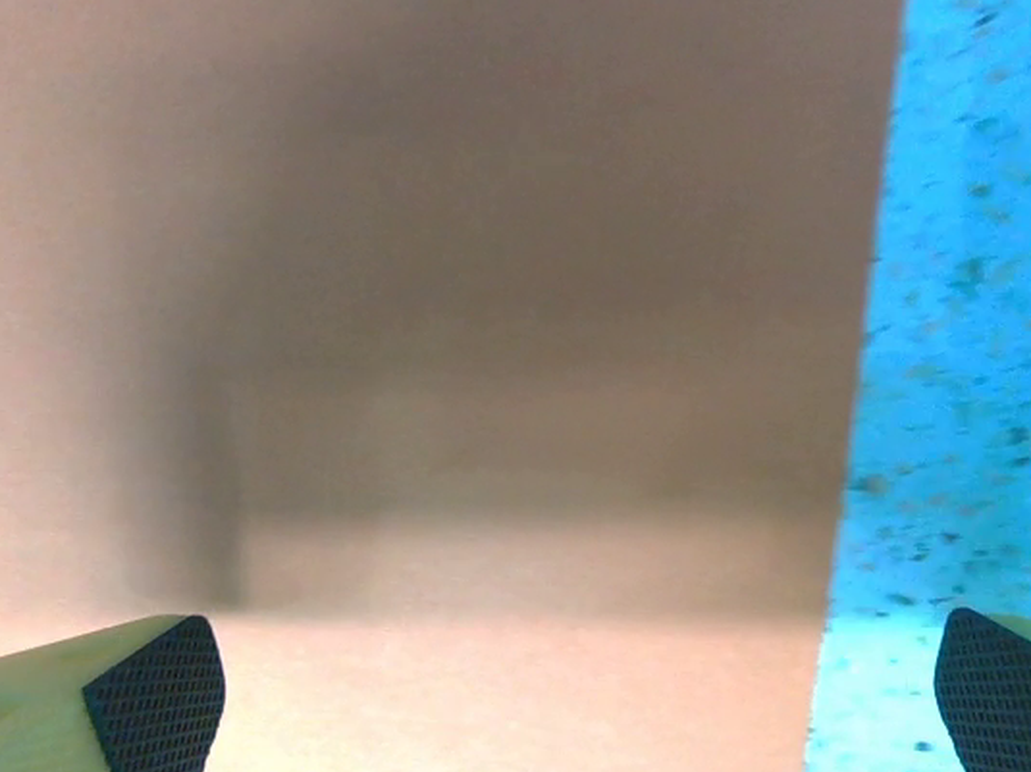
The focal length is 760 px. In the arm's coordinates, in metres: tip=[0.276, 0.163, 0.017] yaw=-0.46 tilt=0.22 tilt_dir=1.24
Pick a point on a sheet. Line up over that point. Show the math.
Sheet: at (432, 289)
Spot straight below the gripper: (582, 609)
Gap right in the picture ≈ -0.018 m
Gap up in the picture ≈ 0.045 m
Picture right, in the arm's axes = (cos(yaw), sin(yaw)) = (cos(-0.46), sin(-0.46)) = (0.896, -0.444)
Picture up, in the arm's axes = (-sin(yaw), cos(yaw)) = (0.444, 0.896)
Move = gap right × picture right + gap up × picture up = -0.018 × (0.896, -0.444) + 0.045 × (0.444, 0.896) = (0.004, 0.048) m
Goal = tip + move = (0.276, 0.163) + (0.004, 0.048) = (0.280, 0.211) m
Distance to move = √(0.004² + 0.048²) = 0.048 m
Lined up already (within 0.02 m)? 0.048 ≥ 0.02, so no
